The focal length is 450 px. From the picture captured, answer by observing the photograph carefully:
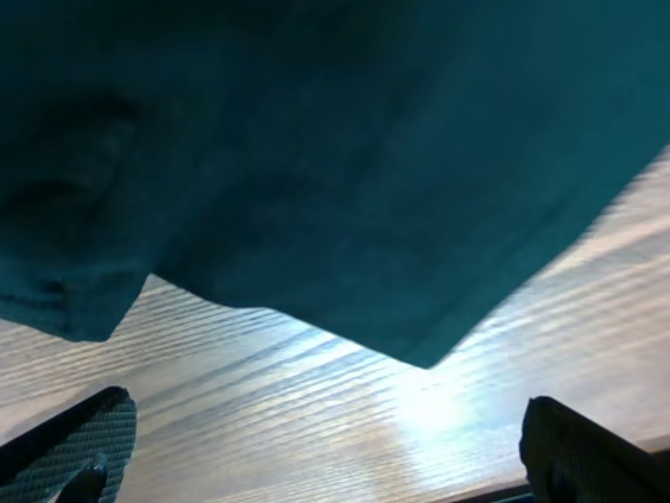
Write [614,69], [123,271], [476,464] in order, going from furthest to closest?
[476,464] → [123,271] → [614,69]

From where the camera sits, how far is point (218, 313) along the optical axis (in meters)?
0.16

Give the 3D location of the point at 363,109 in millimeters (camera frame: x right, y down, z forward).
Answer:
(8, -37, 120)

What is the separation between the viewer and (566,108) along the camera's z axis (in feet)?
0.41

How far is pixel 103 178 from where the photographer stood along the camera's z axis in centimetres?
12.4

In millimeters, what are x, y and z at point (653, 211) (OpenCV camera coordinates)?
(110, -14, 156)

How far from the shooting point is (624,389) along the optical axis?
0.23 m

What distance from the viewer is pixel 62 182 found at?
12.4cm

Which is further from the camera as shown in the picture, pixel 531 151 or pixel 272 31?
pixel 531 151

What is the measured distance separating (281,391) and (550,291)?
0.12 metres

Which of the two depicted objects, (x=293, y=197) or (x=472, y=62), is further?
(x=293, y=197)

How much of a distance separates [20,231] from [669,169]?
7.89 inches

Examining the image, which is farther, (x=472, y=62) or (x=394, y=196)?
(x=394, y=196)

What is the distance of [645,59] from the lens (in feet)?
0.39

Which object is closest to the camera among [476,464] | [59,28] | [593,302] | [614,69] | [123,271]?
[59,28]

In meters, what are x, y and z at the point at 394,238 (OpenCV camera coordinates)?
(0.019, -0.004, 0.149)

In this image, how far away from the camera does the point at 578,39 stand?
11.3 centimetres

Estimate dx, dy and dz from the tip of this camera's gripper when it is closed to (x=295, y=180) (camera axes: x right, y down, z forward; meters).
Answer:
(-0.010, -0.054, 0.036)

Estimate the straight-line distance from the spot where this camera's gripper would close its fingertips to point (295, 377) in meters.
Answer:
0.10

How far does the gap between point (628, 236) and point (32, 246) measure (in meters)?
0.20

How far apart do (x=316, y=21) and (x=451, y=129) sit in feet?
0.15

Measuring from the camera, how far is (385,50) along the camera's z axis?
111mm

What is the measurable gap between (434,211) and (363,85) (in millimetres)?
48

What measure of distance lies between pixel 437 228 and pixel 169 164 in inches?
3.32

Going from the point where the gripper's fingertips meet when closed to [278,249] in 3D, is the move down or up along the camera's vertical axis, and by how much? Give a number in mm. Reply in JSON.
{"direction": "up", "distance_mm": 35}

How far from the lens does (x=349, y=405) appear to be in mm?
211

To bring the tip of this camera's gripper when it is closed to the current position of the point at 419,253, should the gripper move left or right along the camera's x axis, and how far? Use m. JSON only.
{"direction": "right", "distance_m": 0.030}
